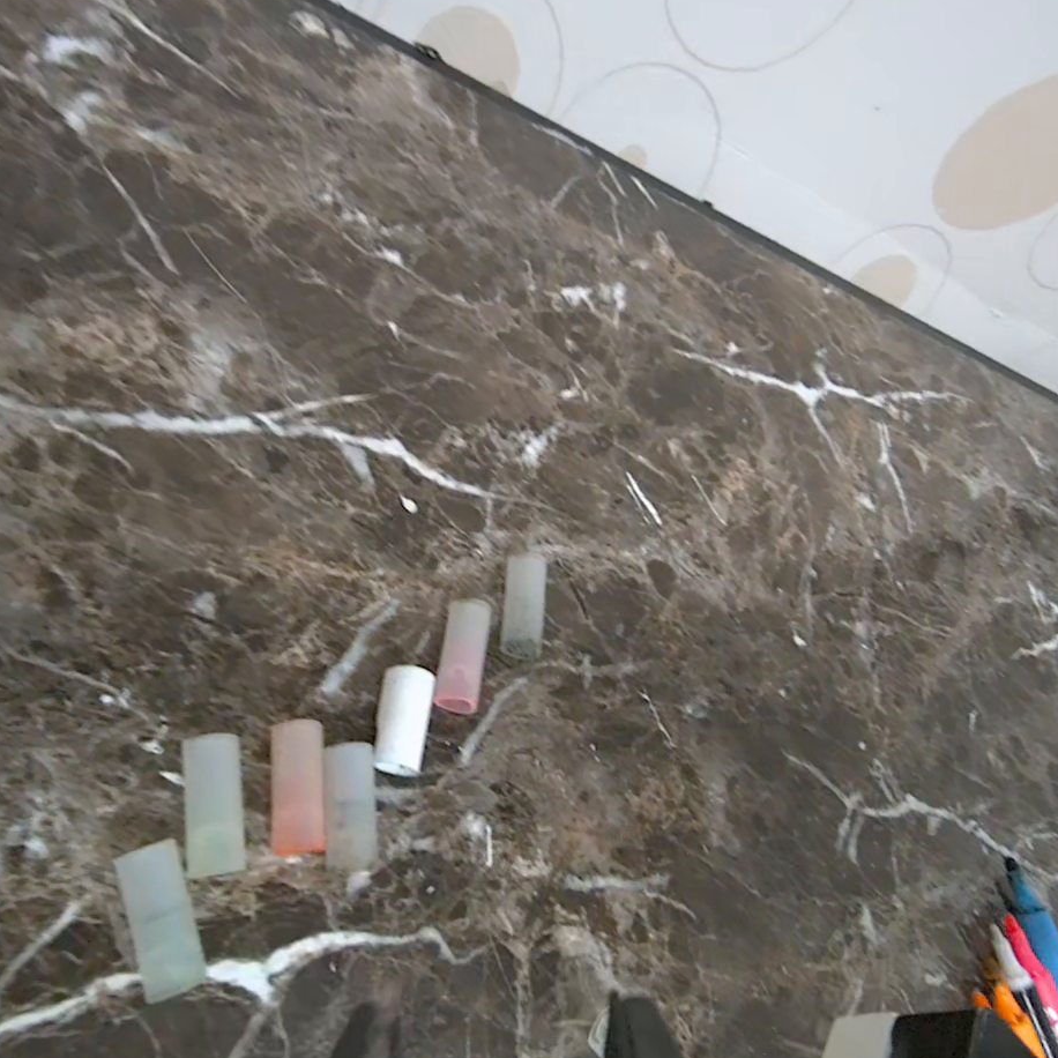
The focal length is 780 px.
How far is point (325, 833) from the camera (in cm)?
22.9
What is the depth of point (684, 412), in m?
0.387
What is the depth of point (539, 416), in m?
0.338
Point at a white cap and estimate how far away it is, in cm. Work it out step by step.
Position in the image: (409, 686)
Edge pixels: (393, 775), (411, 666)
Size in pixels = √((411 − 393)² + (775 − 666)²) = 110 px
Real size ≈ 3.3 cm
Distance from the camera = focal length × real size ÷ size in pixels = 780 × 3.3 ÷ 110 = 23.4 cm
